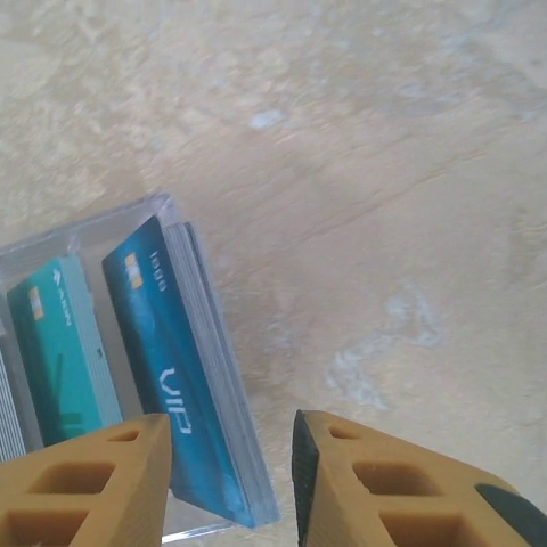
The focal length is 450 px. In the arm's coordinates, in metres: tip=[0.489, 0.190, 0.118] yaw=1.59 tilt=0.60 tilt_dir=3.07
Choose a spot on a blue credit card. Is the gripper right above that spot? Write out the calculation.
Blue credit card: pixel (172, 386)
Going straight down, the gripper lands at: (229, 409)
Offset right in the picture ≈ -0.017 m
Offset up in the picture ≈ 0.004 m
Picture right, in the arm's axes = (cos(yaw), sin(yaw)) = (cos(1.59), sin(1.59)) = (-0.019, 1.000)
Picture up, in the arm's axes = (-sin(yaw), cos(yaw)) = (-1.000, -0.019)
Move = offset right × picture right + offset up × picture up = -0.017 × (-0.019, 1.000) + 0.004 × (-1.000, -0.019) = (-0.004, -0.017) m
Goal = tip + move = (0.489, 0.190) + (-0.004, -0.017) = (0.485, 0.173) m
Length of the move = √((-0.004)² + (-0.017)²) = 0.017 m
Lined up (within 0.02 m)? 0.017 < 0.02, so yes
